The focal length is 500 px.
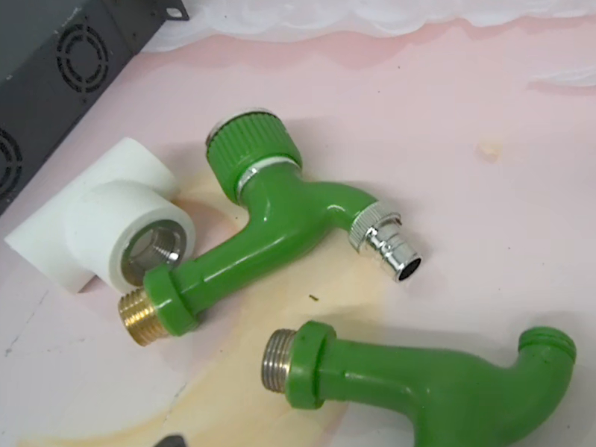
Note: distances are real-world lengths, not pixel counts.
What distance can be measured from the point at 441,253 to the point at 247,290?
85 millimetres

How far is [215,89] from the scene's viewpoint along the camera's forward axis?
32.4 centimetres

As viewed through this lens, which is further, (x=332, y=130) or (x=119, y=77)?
(x=119, y=77)

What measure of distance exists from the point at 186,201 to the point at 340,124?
0.283 ft

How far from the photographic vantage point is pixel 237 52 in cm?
34.2

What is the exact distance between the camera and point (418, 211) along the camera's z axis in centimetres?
23.0

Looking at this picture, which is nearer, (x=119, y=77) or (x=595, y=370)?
(x=595, y=370)

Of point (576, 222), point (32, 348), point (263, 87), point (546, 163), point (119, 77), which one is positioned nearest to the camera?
point (576, 222)

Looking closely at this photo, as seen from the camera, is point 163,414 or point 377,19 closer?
point 163,414

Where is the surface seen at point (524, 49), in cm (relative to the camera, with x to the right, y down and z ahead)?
(13.6, -9.9, 27.5)

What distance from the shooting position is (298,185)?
226 mm

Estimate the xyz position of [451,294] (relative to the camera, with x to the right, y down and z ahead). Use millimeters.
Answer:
(64, 27, 201)

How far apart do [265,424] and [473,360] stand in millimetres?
79

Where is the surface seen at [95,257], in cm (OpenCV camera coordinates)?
(-7.5, 1.1, 22.5)

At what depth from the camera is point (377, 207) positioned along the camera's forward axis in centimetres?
20.9

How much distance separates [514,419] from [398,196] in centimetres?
11.2

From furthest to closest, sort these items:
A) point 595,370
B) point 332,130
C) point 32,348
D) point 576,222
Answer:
point 332,130, point 32,348, point 576,222, point 595,370

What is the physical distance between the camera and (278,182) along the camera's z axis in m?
0.226

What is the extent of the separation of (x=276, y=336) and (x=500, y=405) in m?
0.080

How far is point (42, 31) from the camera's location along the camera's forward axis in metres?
0.315

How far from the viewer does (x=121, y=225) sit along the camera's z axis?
0.219m

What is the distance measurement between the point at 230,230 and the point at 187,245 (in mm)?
22

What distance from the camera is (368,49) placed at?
311 millimetres
